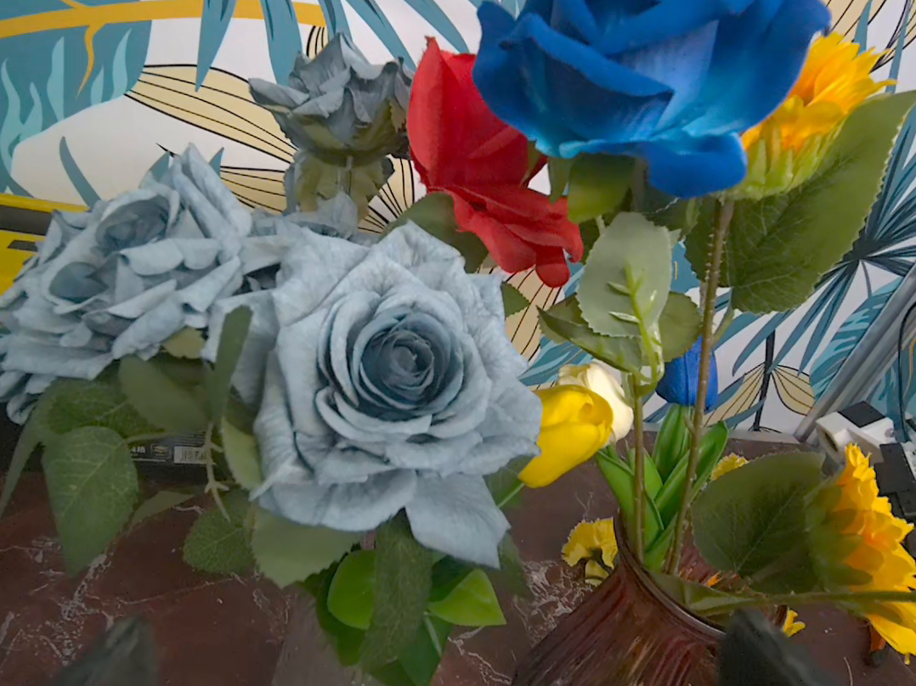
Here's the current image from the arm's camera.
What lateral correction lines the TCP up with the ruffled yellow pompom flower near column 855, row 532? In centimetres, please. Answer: right 20.1
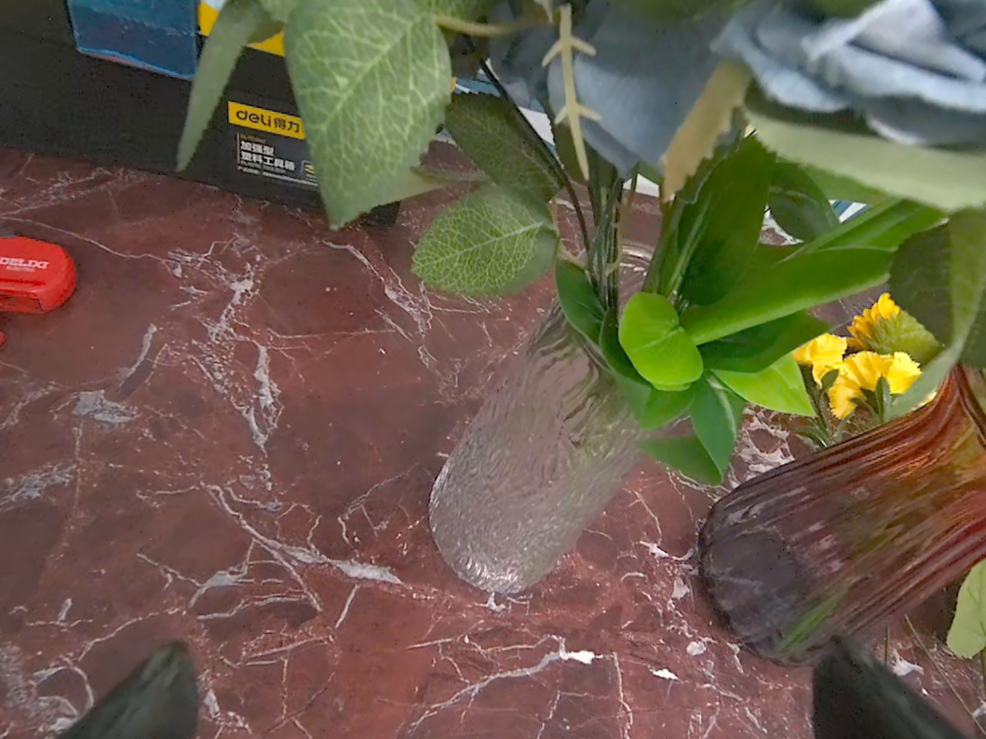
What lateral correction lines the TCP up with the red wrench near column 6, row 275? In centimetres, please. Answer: left 28.1
